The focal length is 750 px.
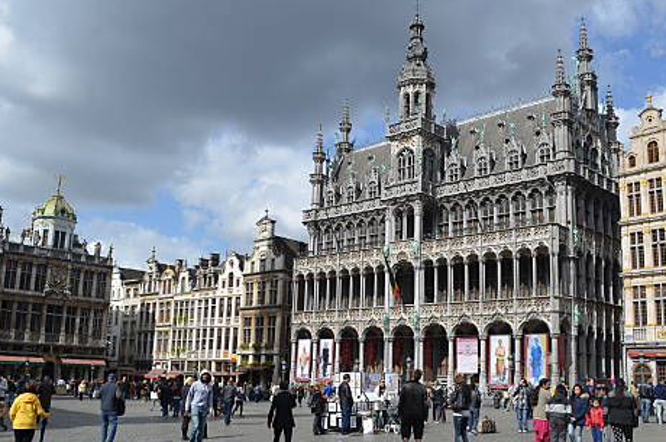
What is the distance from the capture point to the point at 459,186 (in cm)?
5872

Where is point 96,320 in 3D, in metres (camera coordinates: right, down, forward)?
(-24.20, 10.23, 77.43)

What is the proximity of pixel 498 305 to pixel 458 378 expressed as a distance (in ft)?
115

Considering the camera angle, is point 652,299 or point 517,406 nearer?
point 517,406

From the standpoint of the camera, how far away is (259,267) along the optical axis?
76.2 m

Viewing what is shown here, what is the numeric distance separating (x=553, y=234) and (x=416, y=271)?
39.3 ft

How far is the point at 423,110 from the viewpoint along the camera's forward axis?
61619mm

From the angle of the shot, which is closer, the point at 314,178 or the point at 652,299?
the point at 652,299

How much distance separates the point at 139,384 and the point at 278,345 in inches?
552

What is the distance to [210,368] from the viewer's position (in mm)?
79098

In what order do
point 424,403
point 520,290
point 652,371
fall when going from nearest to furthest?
1. point 424,403
2. point 652,371
3. point 520,290

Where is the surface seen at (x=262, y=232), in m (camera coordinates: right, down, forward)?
(-7.17, 1.19, 76.87)

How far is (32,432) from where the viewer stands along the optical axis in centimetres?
1478

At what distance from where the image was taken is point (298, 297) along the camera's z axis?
224 ft

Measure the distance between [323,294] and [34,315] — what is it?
2909 centimetres

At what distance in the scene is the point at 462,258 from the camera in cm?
5510

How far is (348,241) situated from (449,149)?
12.2 metres

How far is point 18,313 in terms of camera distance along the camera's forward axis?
238ft

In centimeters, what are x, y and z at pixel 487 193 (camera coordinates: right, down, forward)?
(1182, -211, 5690)

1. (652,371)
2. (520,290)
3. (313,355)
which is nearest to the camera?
(652,371)

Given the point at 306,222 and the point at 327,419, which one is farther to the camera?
the point at 306,222

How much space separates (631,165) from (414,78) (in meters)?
21.5

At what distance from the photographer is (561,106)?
5318cm
